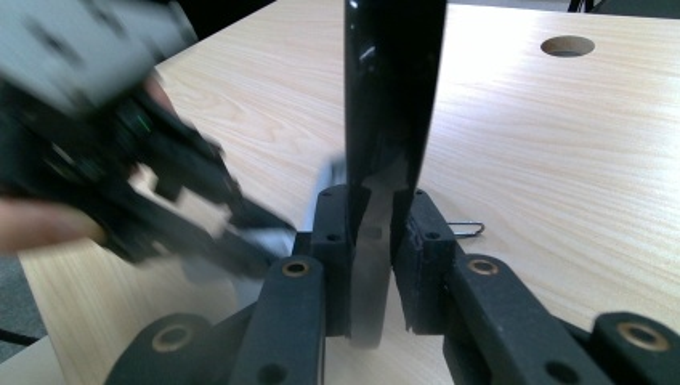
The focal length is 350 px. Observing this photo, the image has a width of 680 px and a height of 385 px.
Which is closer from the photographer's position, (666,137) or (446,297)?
(446,297)

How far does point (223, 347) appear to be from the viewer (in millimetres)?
60

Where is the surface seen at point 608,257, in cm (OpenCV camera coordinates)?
(16.2, 3.9, 20.7)

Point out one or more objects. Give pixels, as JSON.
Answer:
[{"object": "small wire clip", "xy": [465, 228]}]

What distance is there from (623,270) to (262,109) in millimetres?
358

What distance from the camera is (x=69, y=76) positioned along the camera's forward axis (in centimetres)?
11.2

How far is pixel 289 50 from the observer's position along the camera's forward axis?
0.506m

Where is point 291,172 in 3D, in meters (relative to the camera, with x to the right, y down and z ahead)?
(-0.043, -0.019, 0.320)

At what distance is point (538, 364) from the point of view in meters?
0.048

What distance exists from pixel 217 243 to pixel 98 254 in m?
0.198

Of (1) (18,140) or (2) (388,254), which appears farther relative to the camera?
(1) (18,140)

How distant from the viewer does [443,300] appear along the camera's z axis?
8.0 cm

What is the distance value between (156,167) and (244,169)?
15.6cm

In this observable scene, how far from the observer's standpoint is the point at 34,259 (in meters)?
0.310

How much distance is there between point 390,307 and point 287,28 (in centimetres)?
50.6

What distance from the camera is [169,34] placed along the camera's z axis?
0.429 feet

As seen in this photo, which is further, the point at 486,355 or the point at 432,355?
the point at 432,355

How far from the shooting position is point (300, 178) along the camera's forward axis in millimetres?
311
